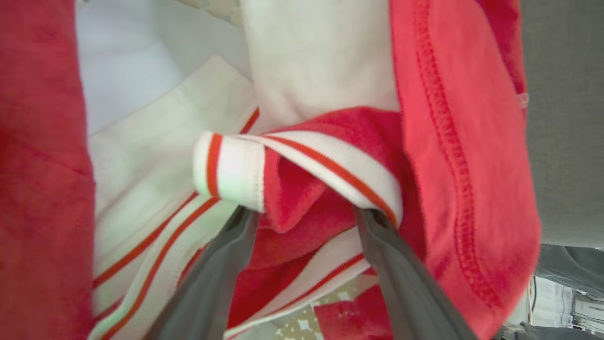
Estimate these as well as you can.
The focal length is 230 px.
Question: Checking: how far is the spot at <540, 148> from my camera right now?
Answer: 193 mm

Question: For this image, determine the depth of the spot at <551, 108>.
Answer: 175 mm

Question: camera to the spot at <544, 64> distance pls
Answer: 165 mm

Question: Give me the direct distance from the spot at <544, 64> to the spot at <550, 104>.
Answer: 32 mm

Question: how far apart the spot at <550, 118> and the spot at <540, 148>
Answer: 27 mm

